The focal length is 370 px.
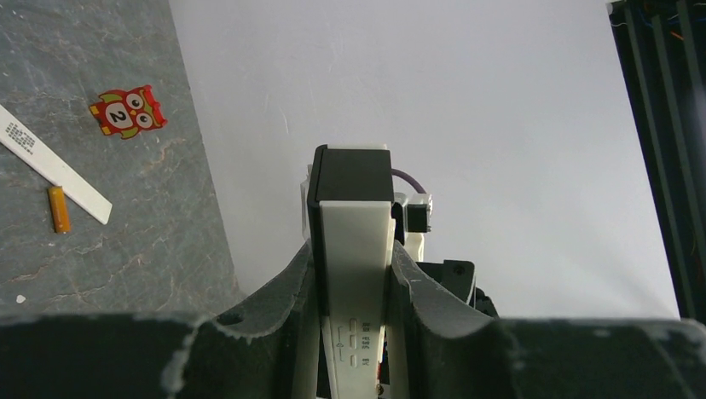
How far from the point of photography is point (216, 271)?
0.66 metres

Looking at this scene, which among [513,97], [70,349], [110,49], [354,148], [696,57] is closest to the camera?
[70,349]

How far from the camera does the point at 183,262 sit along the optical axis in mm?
553

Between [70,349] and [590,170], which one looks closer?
[70,349]

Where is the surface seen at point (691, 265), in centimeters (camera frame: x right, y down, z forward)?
(172.2, 33.5, 181.3)

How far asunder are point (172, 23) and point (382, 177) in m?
0.81

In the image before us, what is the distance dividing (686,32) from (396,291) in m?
2.42

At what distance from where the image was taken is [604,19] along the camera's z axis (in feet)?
2.62

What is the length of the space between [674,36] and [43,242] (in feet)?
8.43

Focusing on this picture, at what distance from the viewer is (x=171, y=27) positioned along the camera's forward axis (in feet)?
2.38

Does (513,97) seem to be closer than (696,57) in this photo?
Yes

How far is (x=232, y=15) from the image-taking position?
80.9 centimetres

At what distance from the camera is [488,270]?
2.696 ft

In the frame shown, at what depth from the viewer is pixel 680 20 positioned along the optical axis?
176.5 centimetres

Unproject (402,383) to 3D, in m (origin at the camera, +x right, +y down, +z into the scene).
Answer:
(0.011, 0.042, 0.083)

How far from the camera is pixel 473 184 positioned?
2.675ft

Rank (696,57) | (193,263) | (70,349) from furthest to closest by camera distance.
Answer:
(696,57) → (193,263) → (70,349)

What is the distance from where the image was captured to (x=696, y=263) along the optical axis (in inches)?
71.41

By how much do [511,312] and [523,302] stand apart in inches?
1.48

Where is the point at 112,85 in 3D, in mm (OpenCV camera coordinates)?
(-311, -147, 476)

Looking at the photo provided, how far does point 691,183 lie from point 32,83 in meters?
2.58

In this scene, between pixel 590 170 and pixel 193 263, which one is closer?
pixel 193 263

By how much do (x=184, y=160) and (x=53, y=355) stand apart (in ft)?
2.20
